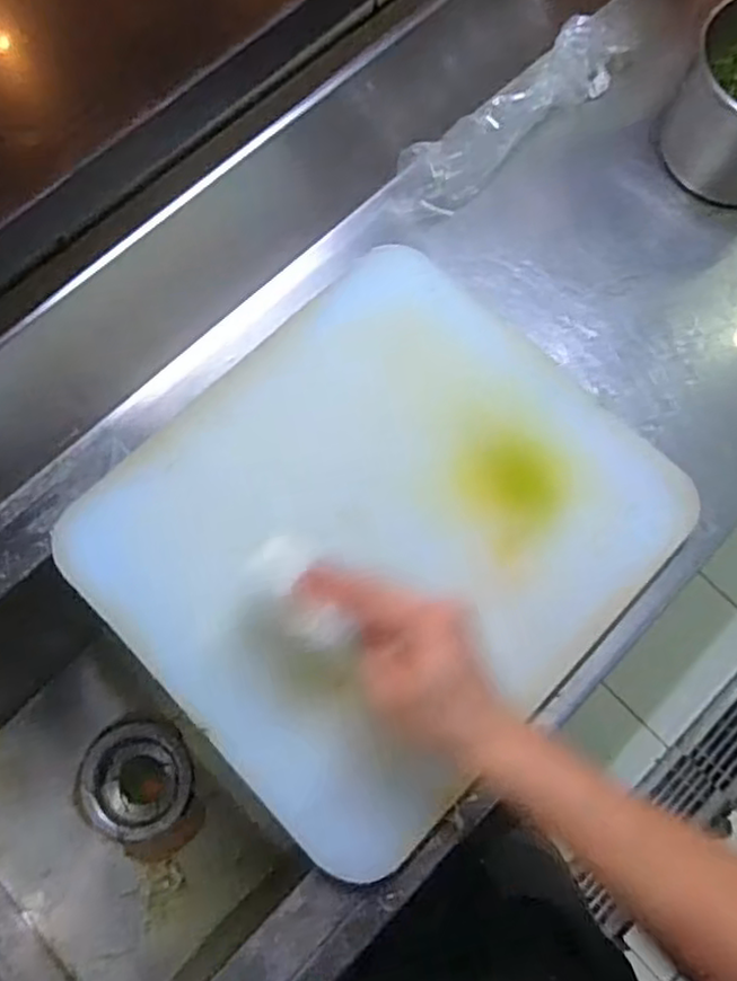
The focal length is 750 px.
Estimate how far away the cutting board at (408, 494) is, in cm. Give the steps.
Edges: (558, 367), (200, 729)
Real size ≈ 39.1 cm
Size in pixels = √((558 - 200)² + (729 - 367)²) = 509 px
Depth = focal length × real size / size in pixels = 750 × 39.1 / 509 = 57.6 cm
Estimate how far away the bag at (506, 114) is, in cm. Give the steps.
Edges: (397, 210), (625, 30)
Real size ≈ 27.6 cm
Size in pixels = √((625 - 397)² + (210 - 30)²) = 290 px
Depth = focal length × real size / size in pixels = 750 × 27.6 / 290 = 71.4 cm
